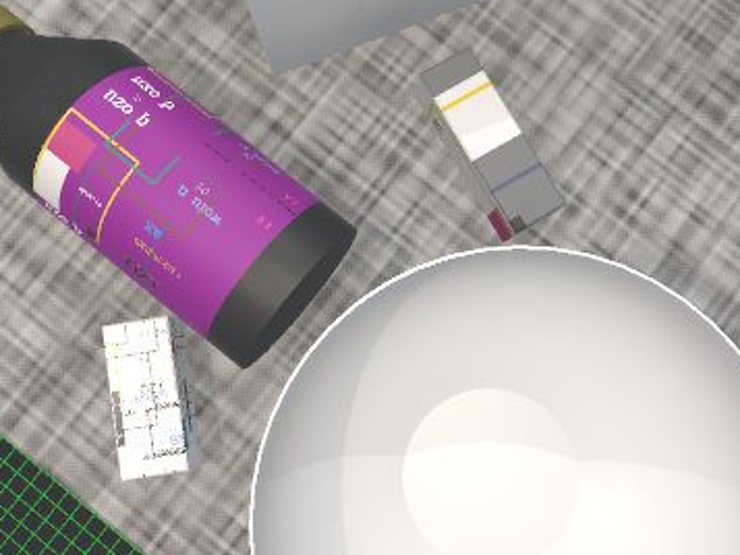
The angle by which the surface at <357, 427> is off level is 36°.
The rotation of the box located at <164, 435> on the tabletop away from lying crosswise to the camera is 81°.
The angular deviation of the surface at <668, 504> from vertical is 50°.
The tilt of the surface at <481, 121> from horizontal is 0°.
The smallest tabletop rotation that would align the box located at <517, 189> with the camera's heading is 28°.
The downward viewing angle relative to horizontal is 85°.
